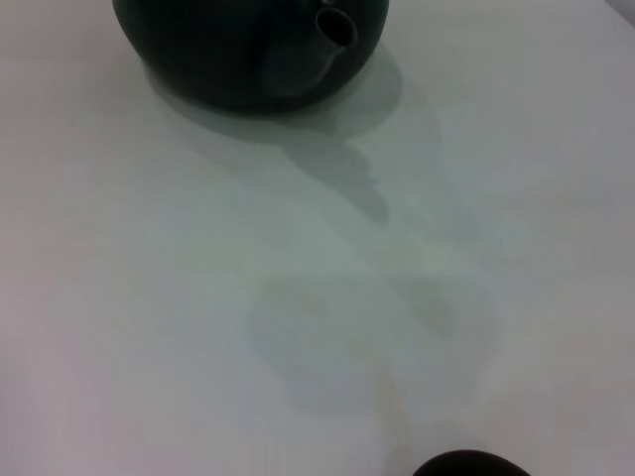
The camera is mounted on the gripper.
depth reading for the teapot @ [228, 50] = 24.9cm
larger camera distance the surface at [333, 185] or the surface at [196, 427] = the surface at [333, 185]
line length the surface at [470, 59] to the teapot @ [228, 50] = 16.7cm
the surface at [470, 59] z distance from camera = 35.6cm
distance camera to the surface at [471, 151] = 30.6cm
the surface at [196, 427]–the surface at [333, 185] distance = 12.5cm
the surface at [275, 211] depth from viewpoint = 26.2cm
